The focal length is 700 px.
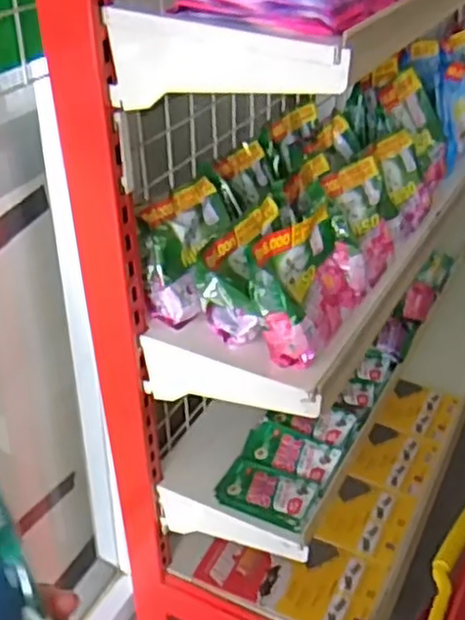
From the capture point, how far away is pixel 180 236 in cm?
82.7

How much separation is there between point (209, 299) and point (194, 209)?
0.123 m

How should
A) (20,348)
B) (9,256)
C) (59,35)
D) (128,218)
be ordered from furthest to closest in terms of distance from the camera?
(20,348), (9,256), (128,218), (59,35)

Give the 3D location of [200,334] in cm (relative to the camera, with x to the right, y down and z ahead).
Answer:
(-3.7, 2.9, 82.1)

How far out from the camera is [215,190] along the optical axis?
884mm

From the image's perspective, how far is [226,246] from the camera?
2.524 feet

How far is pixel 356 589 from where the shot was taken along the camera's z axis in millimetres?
1031

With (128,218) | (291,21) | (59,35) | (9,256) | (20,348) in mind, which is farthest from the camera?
(20,348)

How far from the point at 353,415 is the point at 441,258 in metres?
0.534

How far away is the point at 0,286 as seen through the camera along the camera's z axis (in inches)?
35.45

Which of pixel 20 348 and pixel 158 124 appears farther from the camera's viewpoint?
pixel 20 348

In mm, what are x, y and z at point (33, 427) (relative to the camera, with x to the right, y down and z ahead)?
(-303, 181, 1094)

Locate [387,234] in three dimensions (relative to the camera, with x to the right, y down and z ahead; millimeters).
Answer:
(208, -102, 937)

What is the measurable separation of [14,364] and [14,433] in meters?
0.142

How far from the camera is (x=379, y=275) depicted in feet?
2.976

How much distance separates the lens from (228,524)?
0.953 meters

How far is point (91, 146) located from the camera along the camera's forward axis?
2.240ft

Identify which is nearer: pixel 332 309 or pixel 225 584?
pixel 332 309

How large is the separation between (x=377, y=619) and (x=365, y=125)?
0.743 metres

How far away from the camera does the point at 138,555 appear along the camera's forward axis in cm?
108.4

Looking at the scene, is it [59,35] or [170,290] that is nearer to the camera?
[59,35]

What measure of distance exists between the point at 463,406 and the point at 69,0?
1108 mm

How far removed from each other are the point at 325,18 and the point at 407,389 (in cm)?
98.5
